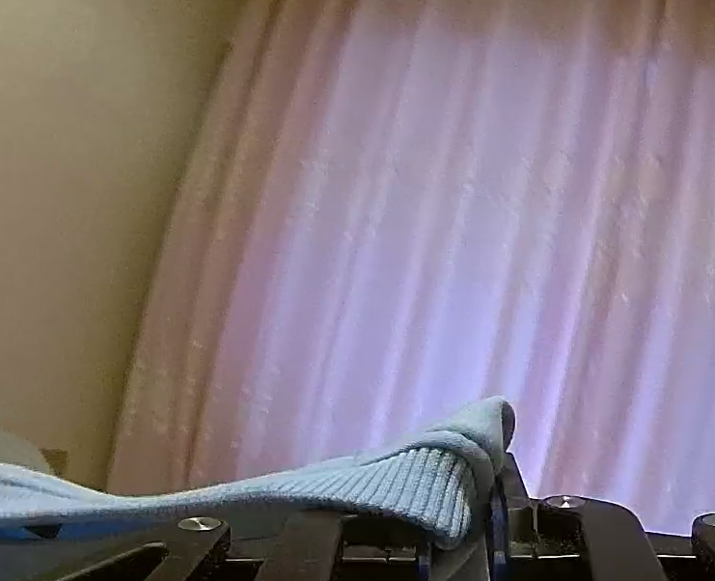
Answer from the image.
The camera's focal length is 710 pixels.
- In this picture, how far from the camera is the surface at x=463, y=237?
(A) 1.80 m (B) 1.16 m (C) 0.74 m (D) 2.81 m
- (A)
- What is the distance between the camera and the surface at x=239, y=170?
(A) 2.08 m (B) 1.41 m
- (A)
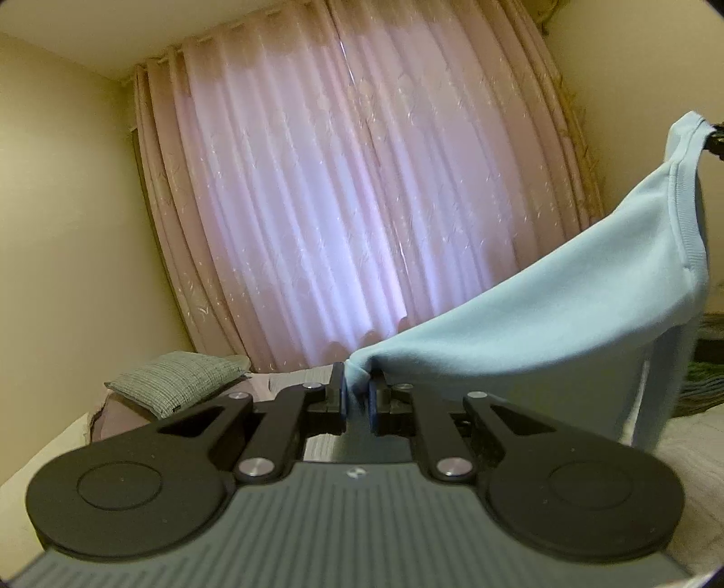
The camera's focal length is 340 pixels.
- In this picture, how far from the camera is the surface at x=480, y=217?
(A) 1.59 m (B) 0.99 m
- (A)
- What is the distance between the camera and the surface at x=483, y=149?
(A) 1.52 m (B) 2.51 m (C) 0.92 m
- (A)
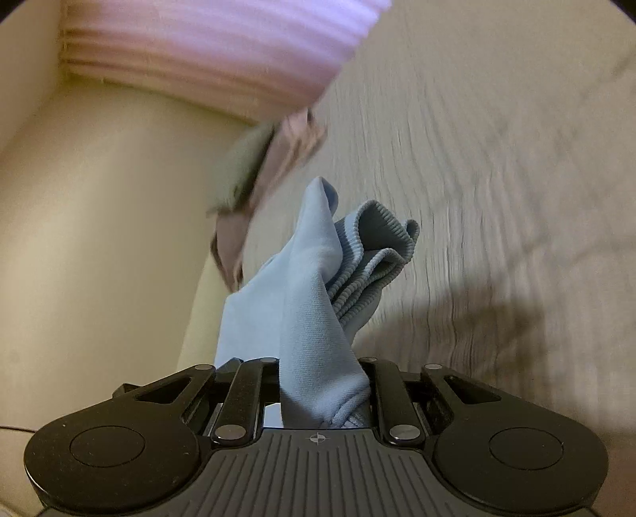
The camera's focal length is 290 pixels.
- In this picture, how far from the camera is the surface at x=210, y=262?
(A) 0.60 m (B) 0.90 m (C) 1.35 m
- (C)
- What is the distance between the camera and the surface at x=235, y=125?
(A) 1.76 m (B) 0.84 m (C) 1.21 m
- (A)
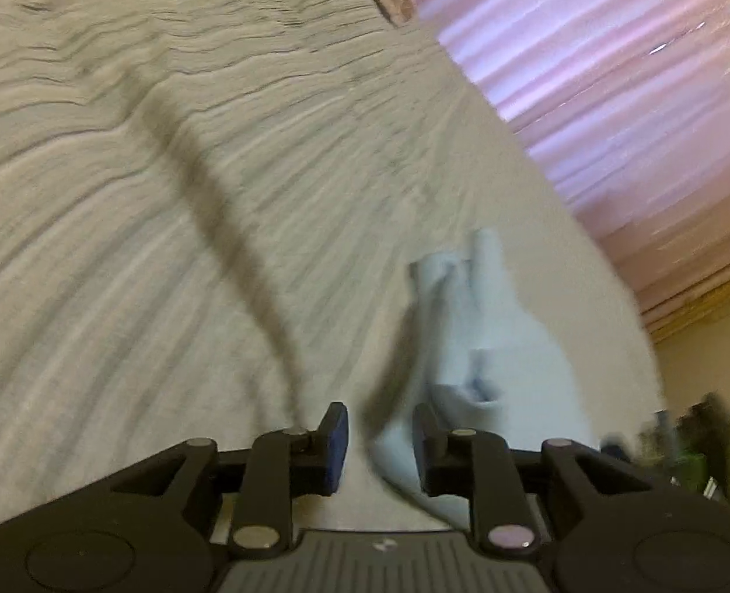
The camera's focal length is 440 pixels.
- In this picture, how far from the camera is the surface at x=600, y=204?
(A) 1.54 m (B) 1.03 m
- (A)
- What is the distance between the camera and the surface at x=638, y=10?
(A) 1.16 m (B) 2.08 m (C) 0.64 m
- (A)
